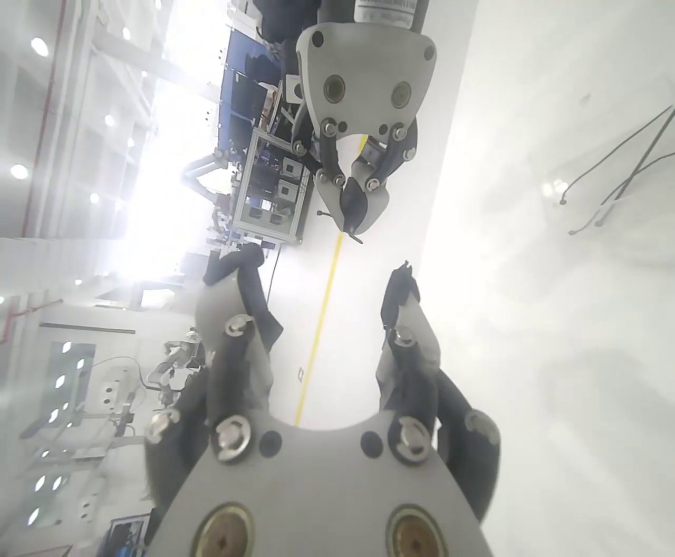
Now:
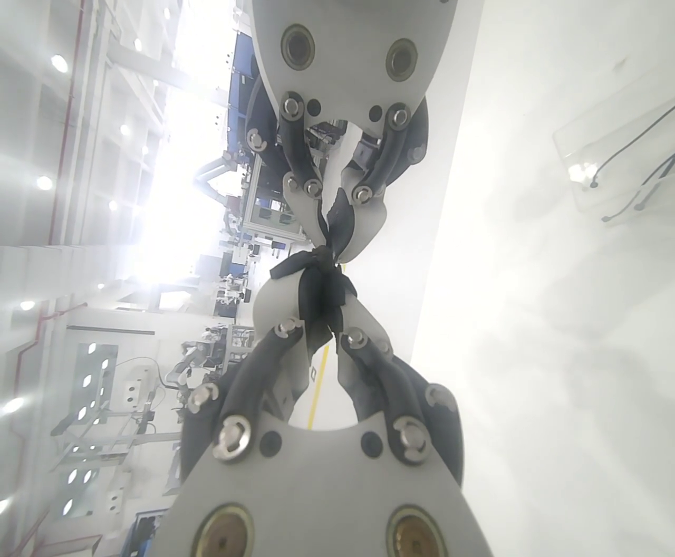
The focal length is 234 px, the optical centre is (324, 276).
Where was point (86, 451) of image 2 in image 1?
[58, 455]
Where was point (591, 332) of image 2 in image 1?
[557, 330]
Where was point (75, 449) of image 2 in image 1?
[44, 454]
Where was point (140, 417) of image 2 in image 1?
[118, 419]
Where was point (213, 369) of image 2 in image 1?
[197, 370]
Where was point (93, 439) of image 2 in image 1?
[66, 442]
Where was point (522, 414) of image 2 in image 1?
[497, 404]
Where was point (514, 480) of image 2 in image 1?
hidden
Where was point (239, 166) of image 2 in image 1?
[230, 164]
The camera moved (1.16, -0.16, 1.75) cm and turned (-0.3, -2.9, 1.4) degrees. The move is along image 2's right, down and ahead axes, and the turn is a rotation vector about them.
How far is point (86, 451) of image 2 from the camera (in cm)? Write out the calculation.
Same point in image 1: (58, 455)
Lens distortion: small
Without the rotation = (58, 455) rotated by (0.3, 2.9, -1.4) degrees = (89, 450)
Disparity in x = 89 - 86 = 3 px, too small to triangulate
Estimated depth ~ 286.2 cm
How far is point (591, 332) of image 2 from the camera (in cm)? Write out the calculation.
Same point in image 1: (557, 330)
Lens distortion: small
Without the rotation = (557, 330) rotated by (0.3, 2.9, -1.4) degrees = (583, 325)
Disparity in x = 583 - 591 = -8 px, too small to triangulate
Estimated depth ~ 21.5 cm
